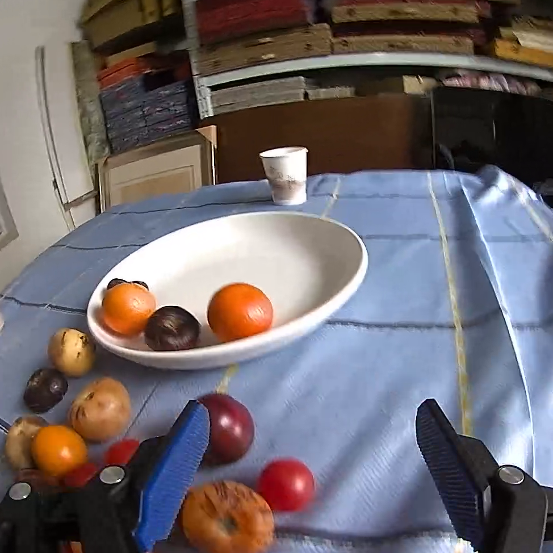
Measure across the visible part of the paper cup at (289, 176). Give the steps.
Real size ≈ 6.4 cm
Edge pixels: (265, 176), (307, 176)
Size in the image = 307 − 265 = 42 px
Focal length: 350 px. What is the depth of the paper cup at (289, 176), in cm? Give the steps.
Depth = focal length × real size / size in the image = 350 × 6.4 / 42 = 53.3 cm
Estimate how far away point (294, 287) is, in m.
0.317
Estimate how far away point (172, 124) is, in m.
1.342
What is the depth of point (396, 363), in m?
0.231
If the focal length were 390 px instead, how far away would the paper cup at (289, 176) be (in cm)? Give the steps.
Depth = focal length × real size / size in the image = 390 × 6.4 / 42 = 59.4 cm
